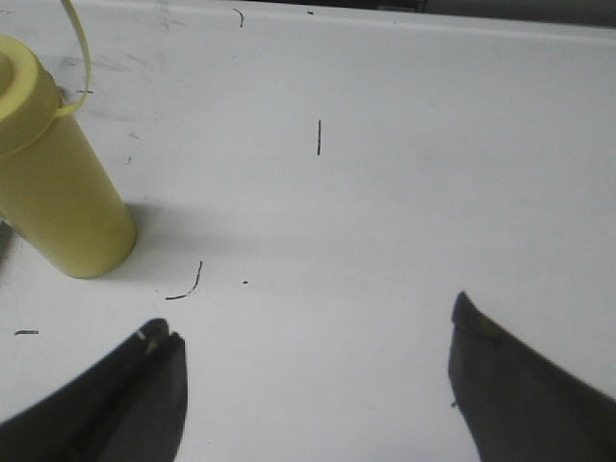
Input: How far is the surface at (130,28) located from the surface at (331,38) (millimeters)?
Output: Straight line: 196 mm.
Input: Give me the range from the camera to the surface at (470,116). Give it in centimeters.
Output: I'd estimate 43.7 cm.
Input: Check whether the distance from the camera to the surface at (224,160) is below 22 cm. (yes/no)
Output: No.
